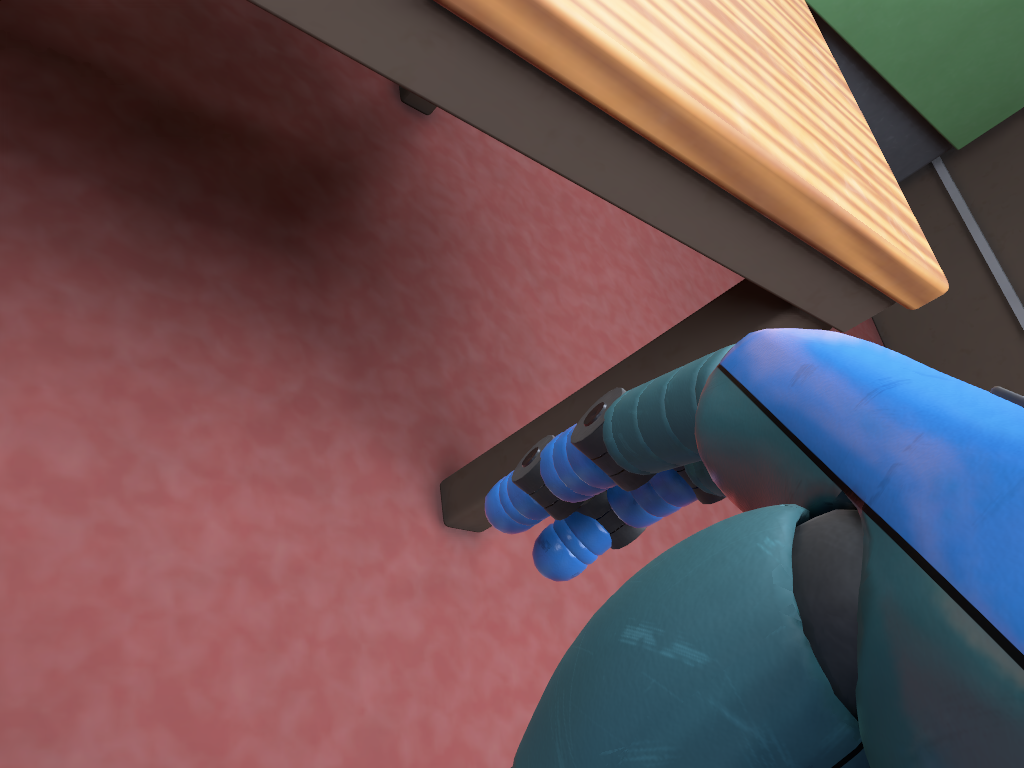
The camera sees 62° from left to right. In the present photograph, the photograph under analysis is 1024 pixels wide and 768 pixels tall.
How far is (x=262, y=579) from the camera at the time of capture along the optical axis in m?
1.08

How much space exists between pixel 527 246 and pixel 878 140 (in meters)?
1.91

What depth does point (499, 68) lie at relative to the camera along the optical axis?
589 mm

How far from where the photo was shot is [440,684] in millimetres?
1179

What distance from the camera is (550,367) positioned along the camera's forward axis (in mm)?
1721

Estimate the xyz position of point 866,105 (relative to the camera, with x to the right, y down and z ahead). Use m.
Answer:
(1.245, -0.978, 2.968)

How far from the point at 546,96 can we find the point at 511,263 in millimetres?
1196

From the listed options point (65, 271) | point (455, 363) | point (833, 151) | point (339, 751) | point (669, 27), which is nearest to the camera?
point (669, 27)

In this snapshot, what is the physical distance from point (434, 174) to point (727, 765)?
177.4 centimetres

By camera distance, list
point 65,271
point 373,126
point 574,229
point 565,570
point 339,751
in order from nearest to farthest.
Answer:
point 565,570, point 339,751, point 65,271, point 373,126, point 574,229

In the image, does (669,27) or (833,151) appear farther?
(833,151)

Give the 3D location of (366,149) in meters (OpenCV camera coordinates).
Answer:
(-0.286, -0.461, 1.662)

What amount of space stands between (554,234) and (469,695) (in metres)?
1.13

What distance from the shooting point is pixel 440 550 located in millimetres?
1295

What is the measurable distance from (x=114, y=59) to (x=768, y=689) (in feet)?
4.98

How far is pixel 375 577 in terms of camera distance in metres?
1.19

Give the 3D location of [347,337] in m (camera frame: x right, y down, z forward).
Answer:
(-0.269, -0.076, 1.382)

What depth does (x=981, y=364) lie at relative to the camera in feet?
9.71

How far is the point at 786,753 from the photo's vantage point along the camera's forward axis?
0.08 meters

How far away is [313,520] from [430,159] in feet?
3.02

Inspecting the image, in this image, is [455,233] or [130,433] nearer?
[130,433]

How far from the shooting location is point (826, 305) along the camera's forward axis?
2.973 ft

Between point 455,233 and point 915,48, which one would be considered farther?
point 915,48
